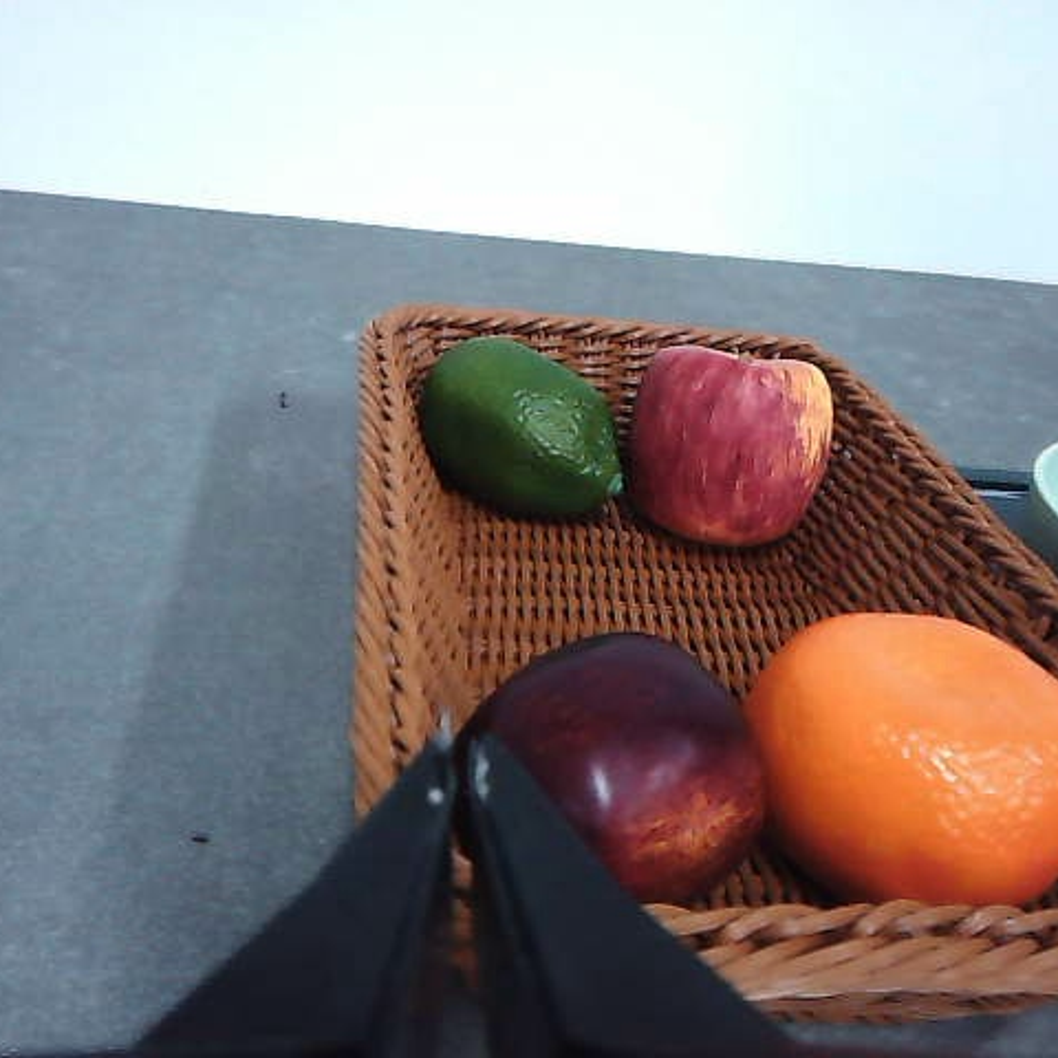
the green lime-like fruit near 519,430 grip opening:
5.6 centimeters
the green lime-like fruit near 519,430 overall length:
8.1 centimeters
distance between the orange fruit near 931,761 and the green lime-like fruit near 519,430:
17.9 centimeters
